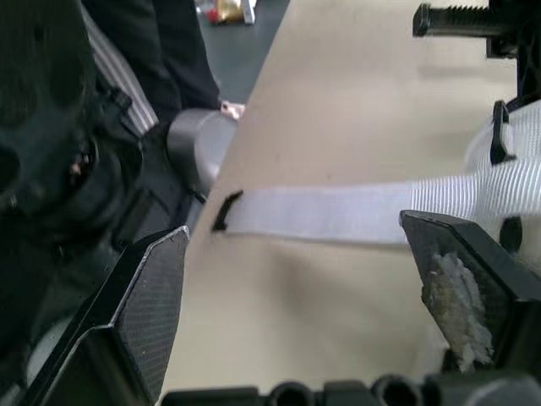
Q: Measured from the camera, is the point at (231,228) farther than the point at (101,342)?
Options: Yes | No
A: Yes
Q: Does the point at (127,380) lie beyond 4 inches of the camera?
Options: Yes | No
A: No
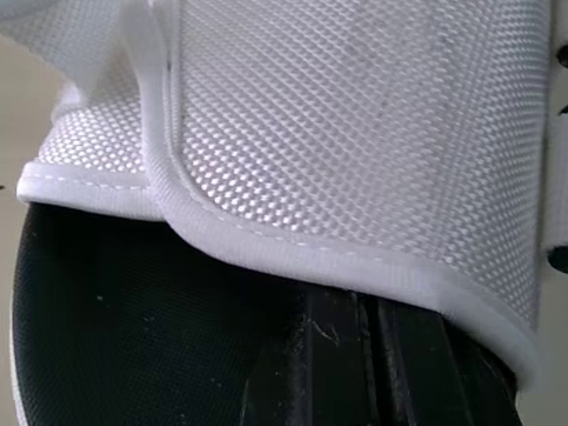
Q: Measured from the camera, is the point at (184,308) farther than the point at (437,225)?
Options: Yes | No
A: Yes
Q: Does the point at (470,255) lie beyond 5 inches of the camera?
Options: Yes | No
A: No
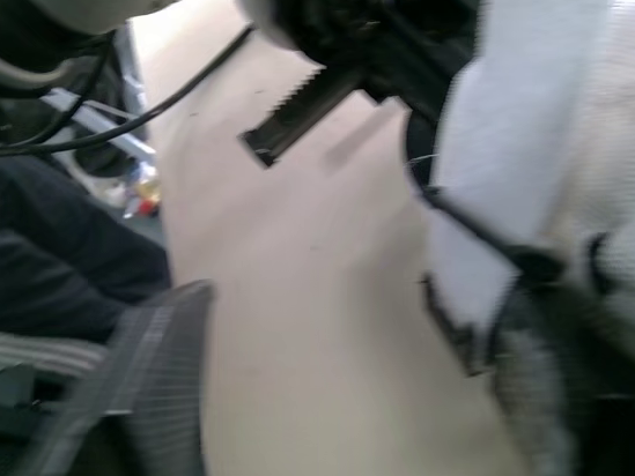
Q: Measured from the camera, is the point at (140,364) farther than the point at (393,222)?
Options: Yes | No
A: No
Q: Does the point at (94,22) lie beyond 10 inches of the camera?
Options: No | Yes
A: No
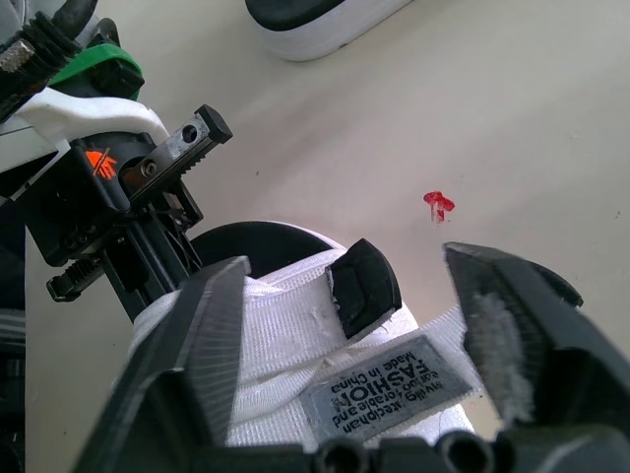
Q: Measured from the camera, is the point at (463,63) farther than the point at (321,102)?
Options: Yes | No
A: No
Q: Does the point at (186,222) lie beyond 9 inches of the camera?
Options: No | Yes
A: No
